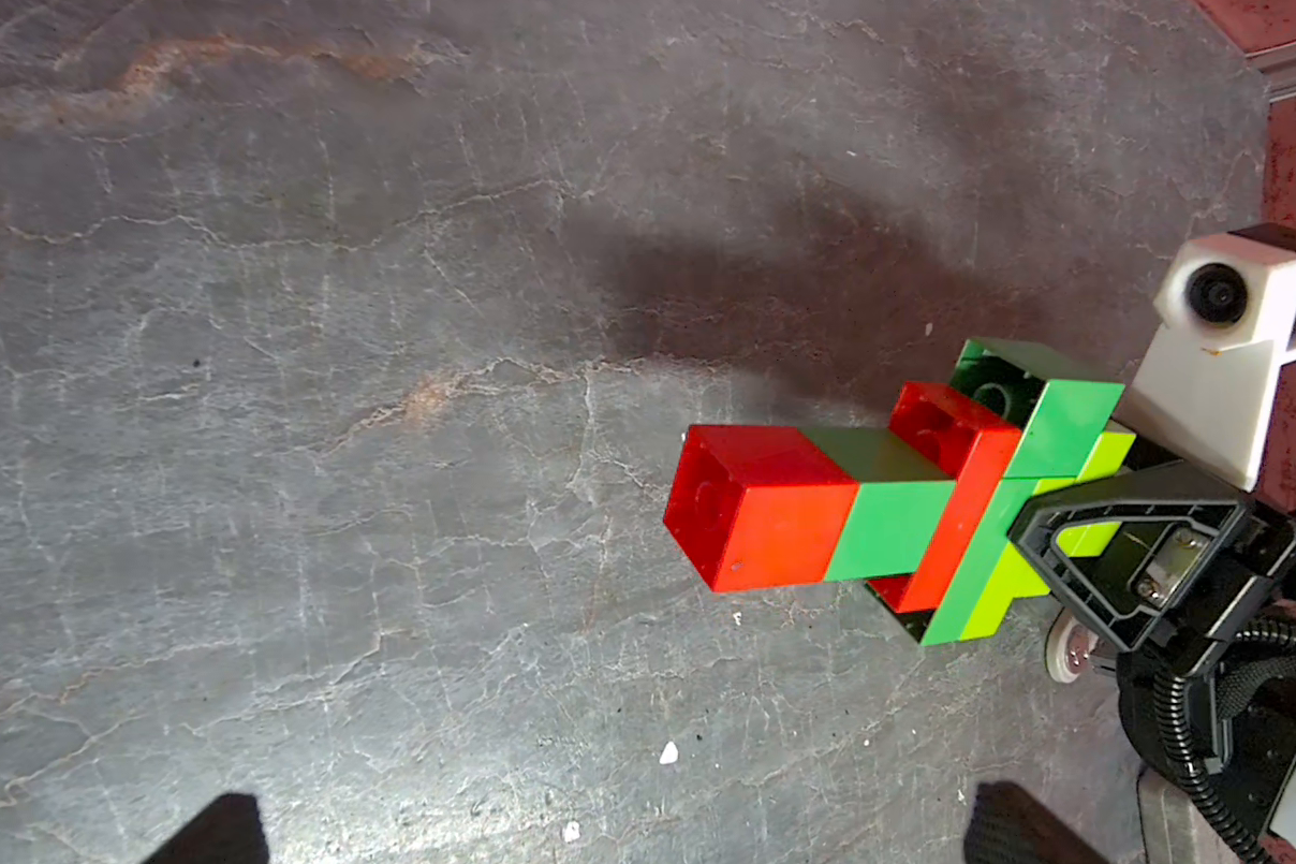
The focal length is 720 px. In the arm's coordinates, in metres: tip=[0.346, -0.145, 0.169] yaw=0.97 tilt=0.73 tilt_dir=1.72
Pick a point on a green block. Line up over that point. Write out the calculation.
Green block: at (1044, 390)
Going straight down, the gripper lands at: (345, 591)
Error right in the image ~ 0.170 m
Error up in the image ~ 0.057 m
Image right, in the arm's axes = (cos(yaw), sin(yaw)) = (cos(0.97), sin(0.97)) = (0.565, 0.825)
Image up, in the arm's axes = (-sin(yaw), cos(yaw)) = (-0.825, 0.565)
Move = error right * image right + error up * image up = 0.170 * (0.565, 0.825) + 0.057 * (-0.825, 0.565) = (0.049, 0.172) m
Target = tip + move = (0.346, -0.145) + (0.049, 0.172) = (0.395, 0.027) m
Length of the move = sqrt(0.049**2 + 0.172**2) = 0.179 m
Already lined up (within 0.02 m)? 0.179 >= 0.02, so no
